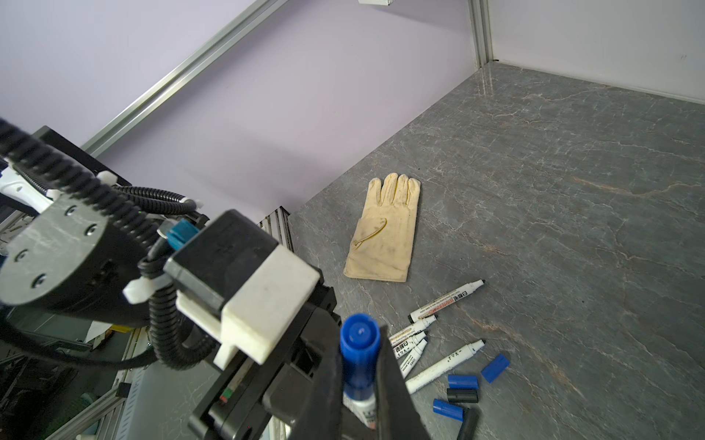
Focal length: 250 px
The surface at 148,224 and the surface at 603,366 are 0.413 meters apart.
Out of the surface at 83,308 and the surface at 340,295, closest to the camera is the surface at 83,308.
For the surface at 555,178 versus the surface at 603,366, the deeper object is the surface at 555,178.
